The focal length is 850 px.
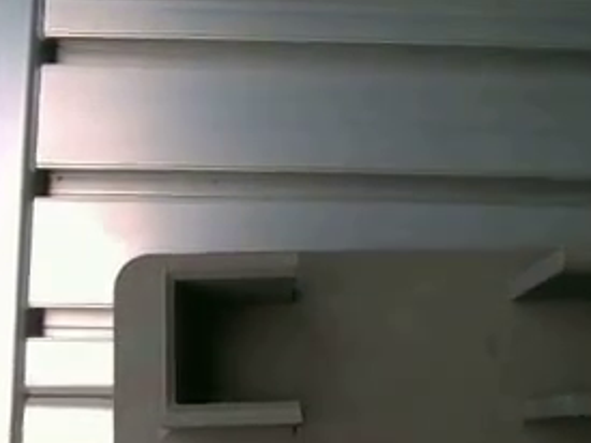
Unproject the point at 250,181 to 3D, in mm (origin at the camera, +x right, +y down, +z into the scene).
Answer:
(-13, -11, 246)

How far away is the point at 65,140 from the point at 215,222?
49 mm

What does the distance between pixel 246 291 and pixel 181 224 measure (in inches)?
1.54

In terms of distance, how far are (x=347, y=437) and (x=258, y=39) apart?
0.118 m

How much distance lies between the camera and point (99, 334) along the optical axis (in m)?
0.233

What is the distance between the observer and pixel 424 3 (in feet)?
0.854

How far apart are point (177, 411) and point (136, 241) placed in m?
0.070

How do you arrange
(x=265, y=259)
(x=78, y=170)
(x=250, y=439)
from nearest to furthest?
1. (x=265, y=259)
2. (x=250, y=439)
3. (x=78, y=170)

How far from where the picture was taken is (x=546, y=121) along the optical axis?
253 millimetres

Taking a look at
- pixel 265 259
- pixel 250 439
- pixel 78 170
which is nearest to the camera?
pixel 265 259

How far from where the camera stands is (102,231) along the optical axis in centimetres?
23.9

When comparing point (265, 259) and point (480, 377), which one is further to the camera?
point (480, 377)

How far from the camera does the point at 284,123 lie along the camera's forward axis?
24.9 cm

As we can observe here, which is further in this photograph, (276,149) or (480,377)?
(276,149)

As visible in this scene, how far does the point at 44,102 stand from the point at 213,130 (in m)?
0.050

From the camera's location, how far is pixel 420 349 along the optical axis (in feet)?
0.748

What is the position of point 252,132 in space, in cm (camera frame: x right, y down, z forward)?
(-1.2, -2.5, 24.8)

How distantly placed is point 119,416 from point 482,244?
11.2 cm

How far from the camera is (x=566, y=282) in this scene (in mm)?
210

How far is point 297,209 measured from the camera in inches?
9.55

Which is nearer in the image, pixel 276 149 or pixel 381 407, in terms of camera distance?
pixel 381 407

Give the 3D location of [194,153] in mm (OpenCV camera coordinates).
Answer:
(-29, -19, 246)

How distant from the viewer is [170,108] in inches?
9.79
